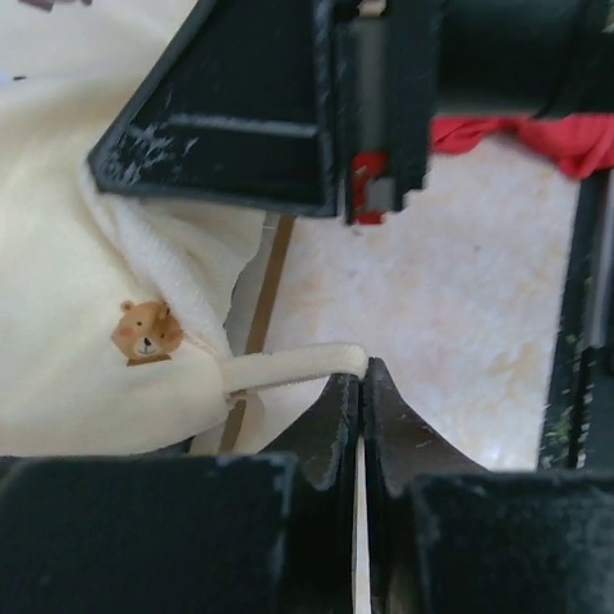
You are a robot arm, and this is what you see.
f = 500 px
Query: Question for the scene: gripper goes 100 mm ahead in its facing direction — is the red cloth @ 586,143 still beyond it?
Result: Yes
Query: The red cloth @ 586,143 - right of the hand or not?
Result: Yes
